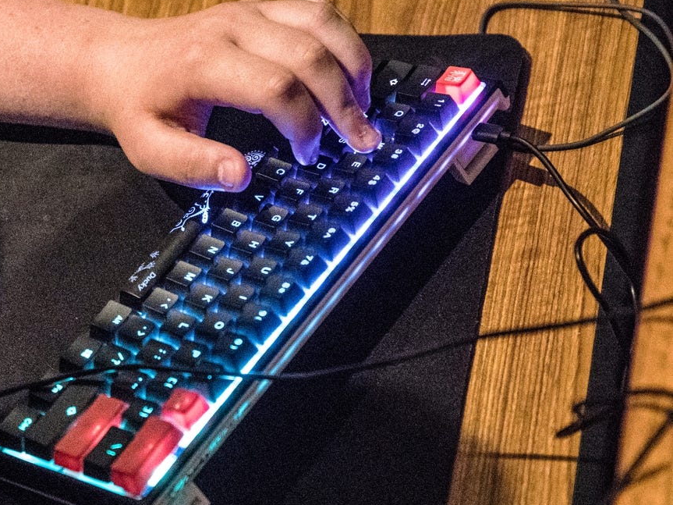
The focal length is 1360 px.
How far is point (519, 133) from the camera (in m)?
0.692
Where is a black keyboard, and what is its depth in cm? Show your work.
Pixel: (232, 305)
Endpoints: (44, 494), (468, 69)
Apparent size = sqrt((468 - 44)^2 + (494 - 69)^2) = 600 px
Actual size: about 27.8 cm
Distance = focal length * actual size / apparent size = 1360 * 27.8 / 600 = 63.0 cm
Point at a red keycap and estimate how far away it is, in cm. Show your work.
Pixel: (144, 454)
Endpoints: (120, 485), (168, 422)
Apparent size = sqrt((168 - 120)^2 + (485 - 422)^2) = 79 px
Actual size: about 3.4 cm
Distance = focal length * actual size / apparent size = 1360 * 3.4 / 79 = 58.5 cm
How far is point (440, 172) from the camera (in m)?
0.667
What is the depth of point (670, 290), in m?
0.524
